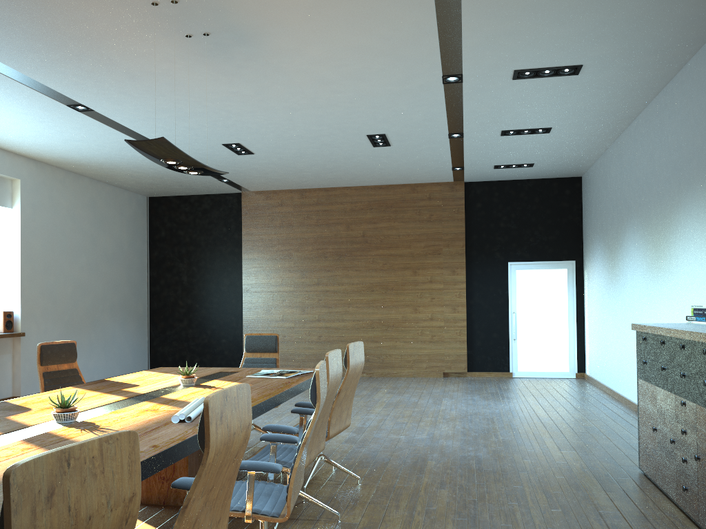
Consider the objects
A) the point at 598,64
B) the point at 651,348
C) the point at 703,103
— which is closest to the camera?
the point at 651,348

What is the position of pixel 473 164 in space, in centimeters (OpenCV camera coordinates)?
(201, -213, 1019)

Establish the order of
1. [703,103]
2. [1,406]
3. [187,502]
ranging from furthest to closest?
1. [703,103]
2. [1,406]
3. [187,502]

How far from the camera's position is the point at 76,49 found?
5.43 metres

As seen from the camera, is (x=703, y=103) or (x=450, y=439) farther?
(x=450, y=439)

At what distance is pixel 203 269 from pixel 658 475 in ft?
32.2

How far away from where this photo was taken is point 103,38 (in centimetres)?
521

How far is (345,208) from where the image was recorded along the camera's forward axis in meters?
11.9

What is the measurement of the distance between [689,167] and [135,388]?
541 cm

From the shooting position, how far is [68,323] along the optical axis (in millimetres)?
10231

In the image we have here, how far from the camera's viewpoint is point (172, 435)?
2980 millimetres

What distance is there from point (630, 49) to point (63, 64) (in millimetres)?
5256

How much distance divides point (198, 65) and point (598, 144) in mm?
5953

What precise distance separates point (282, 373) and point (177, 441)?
8.34 ft

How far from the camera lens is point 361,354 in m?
4.97

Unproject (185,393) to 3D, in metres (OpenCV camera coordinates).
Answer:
(-1.21, 0.73, 4.38)

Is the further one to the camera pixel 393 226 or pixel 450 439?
pixel 393 226

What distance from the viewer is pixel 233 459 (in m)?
2.36

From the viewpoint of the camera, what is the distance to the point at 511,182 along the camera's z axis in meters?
11.5

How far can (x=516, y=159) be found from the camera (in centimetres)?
983

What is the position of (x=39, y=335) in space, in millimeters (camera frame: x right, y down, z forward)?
(-4890, 673, 9532)

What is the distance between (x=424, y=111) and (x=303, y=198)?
5137mm
